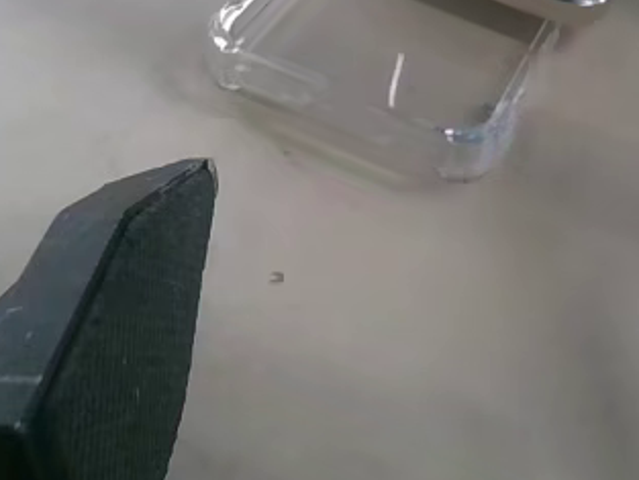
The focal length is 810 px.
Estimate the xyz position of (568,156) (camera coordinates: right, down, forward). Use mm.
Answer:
(45, -15, 141)

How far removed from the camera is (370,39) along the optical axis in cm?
15.9

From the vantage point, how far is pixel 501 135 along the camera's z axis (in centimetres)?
14.1

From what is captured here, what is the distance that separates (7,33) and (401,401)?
0.102 metres

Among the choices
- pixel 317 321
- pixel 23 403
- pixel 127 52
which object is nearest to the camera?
pixel 23 403

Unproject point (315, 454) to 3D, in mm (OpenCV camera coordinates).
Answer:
(0, 27, 107)

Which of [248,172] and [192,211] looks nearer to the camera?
[192,211]

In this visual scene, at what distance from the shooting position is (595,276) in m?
0.124

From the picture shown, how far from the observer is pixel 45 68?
0.489 ft

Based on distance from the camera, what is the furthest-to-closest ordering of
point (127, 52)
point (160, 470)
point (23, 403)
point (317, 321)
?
point (127, 52), point (317, 321), point (160, 470), point (23, 403)

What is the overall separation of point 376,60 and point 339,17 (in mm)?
14

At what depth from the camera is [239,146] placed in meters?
0.141

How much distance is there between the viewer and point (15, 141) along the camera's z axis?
0.454ft

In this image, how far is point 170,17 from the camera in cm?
15.9

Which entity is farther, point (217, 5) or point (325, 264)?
point (217, 5)

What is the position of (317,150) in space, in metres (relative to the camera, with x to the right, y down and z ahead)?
(0.000, -0.016, 0.141)

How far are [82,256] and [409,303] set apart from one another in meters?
0.060

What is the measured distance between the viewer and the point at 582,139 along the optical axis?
0.143m

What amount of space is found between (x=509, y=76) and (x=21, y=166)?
90 mm

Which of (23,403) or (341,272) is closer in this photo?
(23,403)

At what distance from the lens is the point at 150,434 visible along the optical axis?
0.082 m
